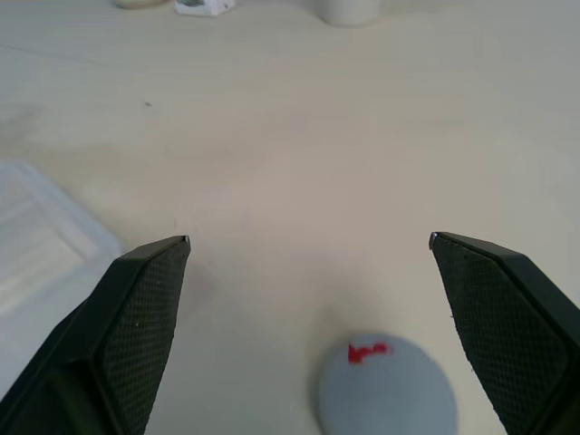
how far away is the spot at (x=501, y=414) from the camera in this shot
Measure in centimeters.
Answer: Depth: 7.0 cm.
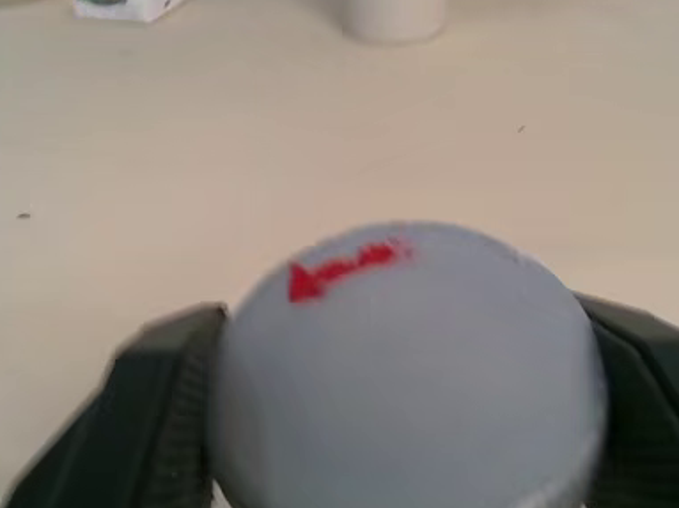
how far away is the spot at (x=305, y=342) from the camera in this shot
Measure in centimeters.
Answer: Depth: 8.5 cm.
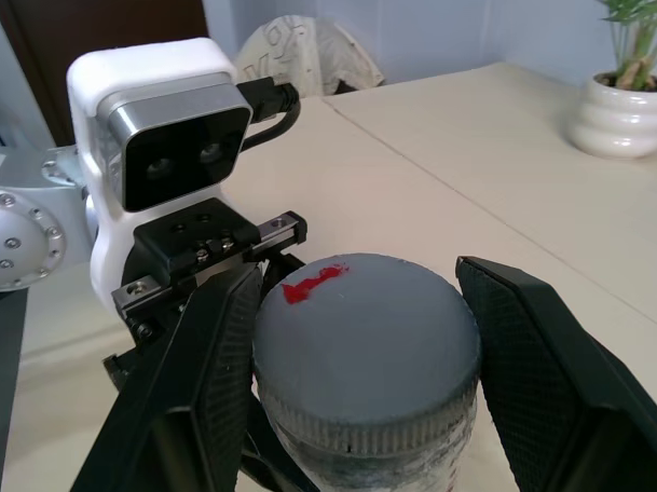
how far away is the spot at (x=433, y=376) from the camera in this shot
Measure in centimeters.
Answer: Depth: 7.7 cm.
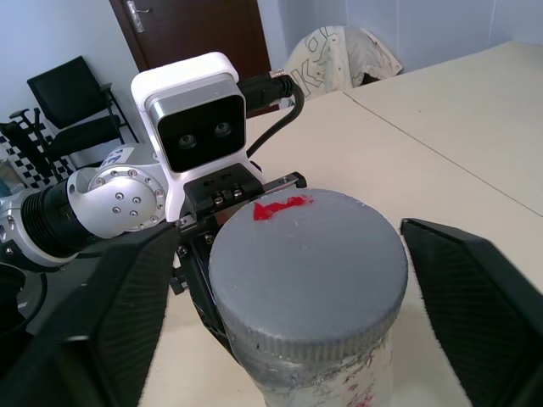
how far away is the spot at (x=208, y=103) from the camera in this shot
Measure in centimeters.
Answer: Depth: 14.6 cm.
